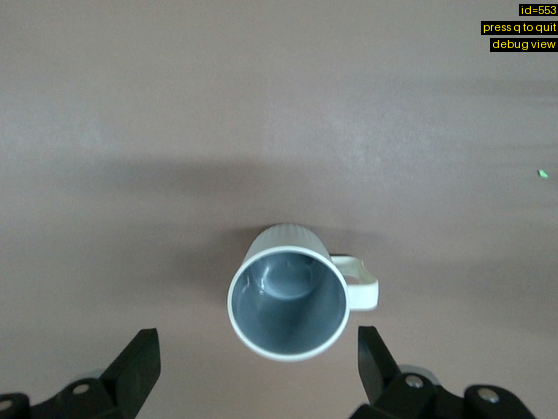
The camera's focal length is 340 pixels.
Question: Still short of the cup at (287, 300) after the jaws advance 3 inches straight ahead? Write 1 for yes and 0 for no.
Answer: 1

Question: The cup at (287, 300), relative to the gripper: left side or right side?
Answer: right

